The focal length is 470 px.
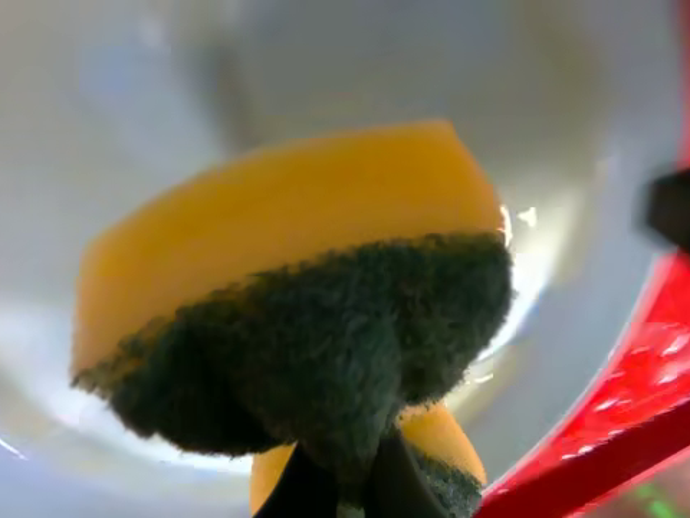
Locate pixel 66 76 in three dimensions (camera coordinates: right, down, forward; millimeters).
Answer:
(-50, -33, 84)

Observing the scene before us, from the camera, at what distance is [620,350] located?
0.580 feet

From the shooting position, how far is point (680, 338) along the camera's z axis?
18.7 cm

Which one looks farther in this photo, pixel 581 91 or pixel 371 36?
pixel 581 91

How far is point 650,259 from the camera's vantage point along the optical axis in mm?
158

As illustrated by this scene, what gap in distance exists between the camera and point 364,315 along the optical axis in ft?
0.223

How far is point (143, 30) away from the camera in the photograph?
86mm

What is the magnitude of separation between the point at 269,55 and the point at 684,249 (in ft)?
0.365

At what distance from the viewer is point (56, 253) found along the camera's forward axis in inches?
3.78

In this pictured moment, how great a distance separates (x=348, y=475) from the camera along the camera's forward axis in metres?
0.071

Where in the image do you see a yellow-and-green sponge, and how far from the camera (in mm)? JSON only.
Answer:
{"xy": [305, 310], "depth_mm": 66}

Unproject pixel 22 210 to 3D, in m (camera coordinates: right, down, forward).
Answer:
(-0.062, -0.009, 0.091)

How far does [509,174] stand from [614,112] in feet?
0.116

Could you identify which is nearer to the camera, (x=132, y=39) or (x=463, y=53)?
(x=132, y=39)

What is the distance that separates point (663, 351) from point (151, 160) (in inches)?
7.93

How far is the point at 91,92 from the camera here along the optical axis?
0.086 meters

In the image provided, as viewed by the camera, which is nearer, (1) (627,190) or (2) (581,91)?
(2) (581,91)
